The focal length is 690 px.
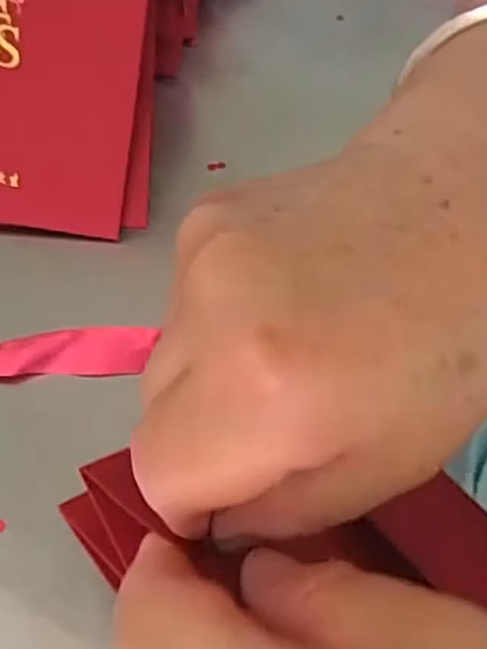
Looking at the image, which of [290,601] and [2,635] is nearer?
[290,601]

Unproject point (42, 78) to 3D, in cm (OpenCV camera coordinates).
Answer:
(-9.5, -11.6, 31.7)

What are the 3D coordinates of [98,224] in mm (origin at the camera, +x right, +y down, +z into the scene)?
(-72, -49, 333)

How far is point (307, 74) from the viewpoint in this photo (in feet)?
1.455

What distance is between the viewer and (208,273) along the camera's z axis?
0.134 metres

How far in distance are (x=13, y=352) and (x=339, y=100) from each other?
0.276m

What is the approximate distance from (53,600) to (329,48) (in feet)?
1.187

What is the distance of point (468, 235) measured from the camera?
0.140 meters

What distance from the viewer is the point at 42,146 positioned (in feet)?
1.061

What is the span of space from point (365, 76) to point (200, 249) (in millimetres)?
349

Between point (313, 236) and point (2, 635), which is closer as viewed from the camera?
point (313, 236)

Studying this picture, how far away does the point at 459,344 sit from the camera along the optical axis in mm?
138

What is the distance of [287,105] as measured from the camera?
1.470 feet

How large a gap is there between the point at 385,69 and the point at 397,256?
0.349 metres

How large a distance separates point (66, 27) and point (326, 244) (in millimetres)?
234

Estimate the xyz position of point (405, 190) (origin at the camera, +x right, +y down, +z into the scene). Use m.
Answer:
(0.034, -0.029, 0.148)

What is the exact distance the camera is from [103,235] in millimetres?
333

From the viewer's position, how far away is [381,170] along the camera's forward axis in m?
0.153

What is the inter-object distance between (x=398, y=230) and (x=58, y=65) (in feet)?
0.777

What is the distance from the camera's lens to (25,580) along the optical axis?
0.818 feet
